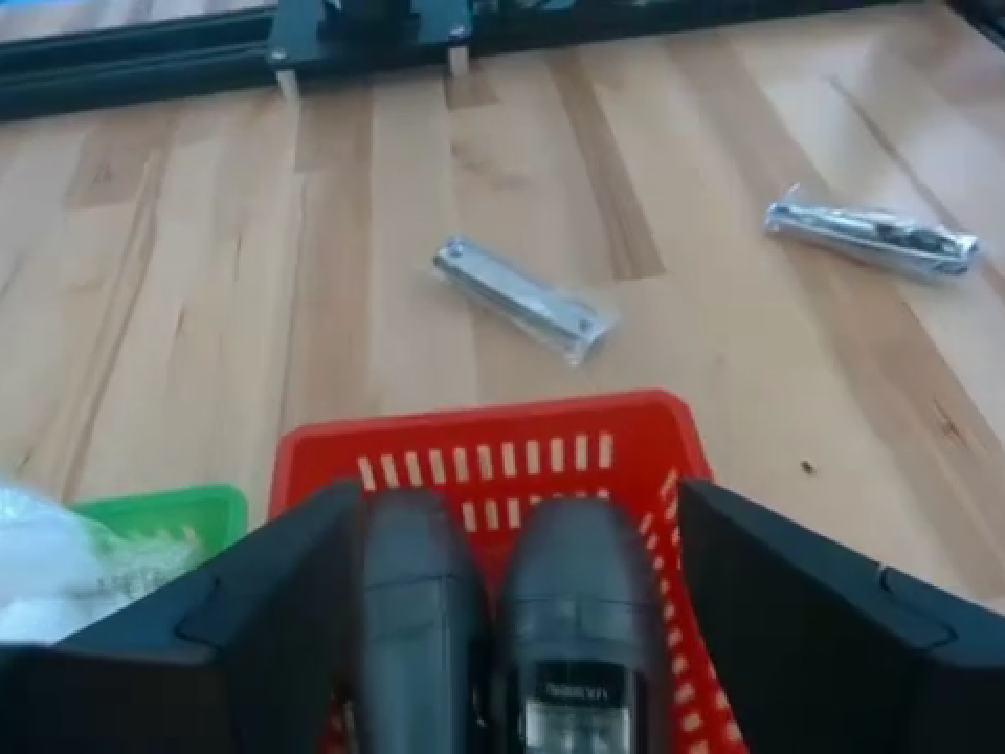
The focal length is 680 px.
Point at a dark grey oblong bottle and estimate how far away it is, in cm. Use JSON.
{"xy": [583, 656], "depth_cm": 16.0}
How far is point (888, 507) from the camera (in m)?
0.222
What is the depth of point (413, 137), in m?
0.383
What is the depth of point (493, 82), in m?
0.413
